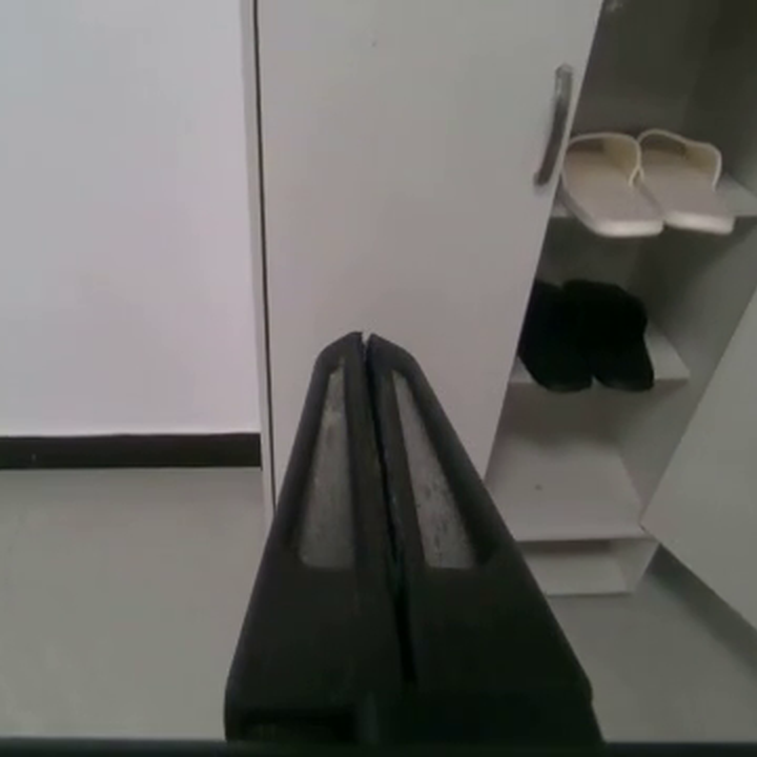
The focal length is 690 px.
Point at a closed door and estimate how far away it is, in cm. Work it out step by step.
Location: (406, 211)
Endpoints: (263, 248), (541, 248)
Span in pixels = 541 − 263 = 278 px
Real span ≈ 27.2 cm
Depth = focal length × real span / span in pixels = 690 × 27.2 / 278 = 67.5 cm
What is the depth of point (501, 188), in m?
0.63
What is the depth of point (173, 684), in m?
0.99
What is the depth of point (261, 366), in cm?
74.8
